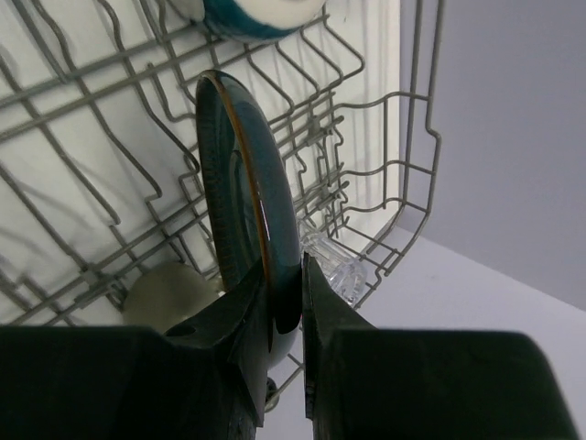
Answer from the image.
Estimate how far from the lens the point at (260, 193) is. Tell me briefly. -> Depth: 11.7 cm.
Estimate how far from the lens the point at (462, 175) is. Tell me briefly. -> Depth: 47.5 cm.
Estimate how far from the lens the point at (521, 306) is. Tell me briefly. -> Depth: 49.7 cm.
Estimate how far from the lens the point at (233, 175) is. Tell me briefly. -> Depth: 20.3 cm.
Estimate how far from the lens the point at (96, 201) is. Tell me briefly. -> Depth: 23.1 cm.
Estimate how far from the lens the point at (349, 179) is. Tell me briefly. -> Depth: 44.0 cm.
